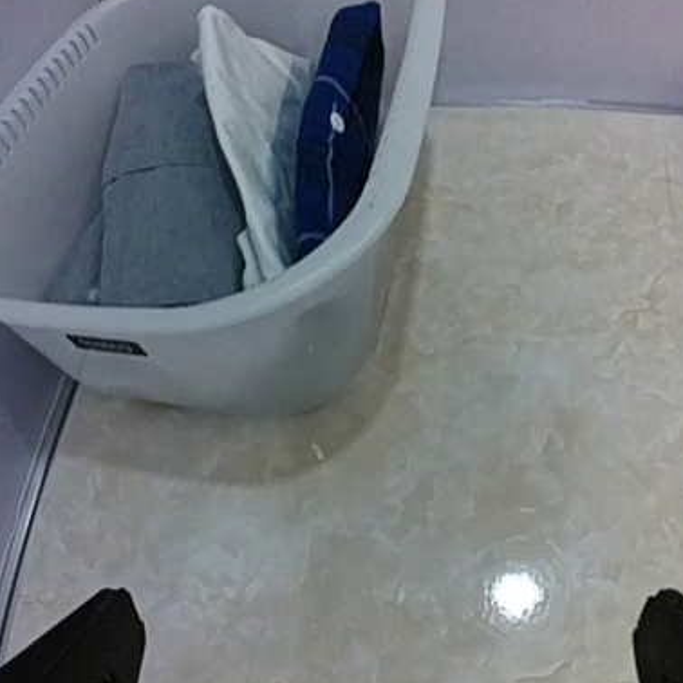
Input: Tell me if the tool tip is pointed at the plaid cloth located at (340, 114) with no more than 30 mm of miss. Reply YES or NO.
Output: NO
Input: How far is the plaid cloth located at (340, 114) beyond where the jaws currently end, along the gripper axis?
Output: Looks like 12.0 in.
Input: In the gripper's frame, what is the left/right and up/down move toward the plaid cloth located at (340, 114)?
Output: The gripper should go 1.1 in to the left and 1.9 in up.
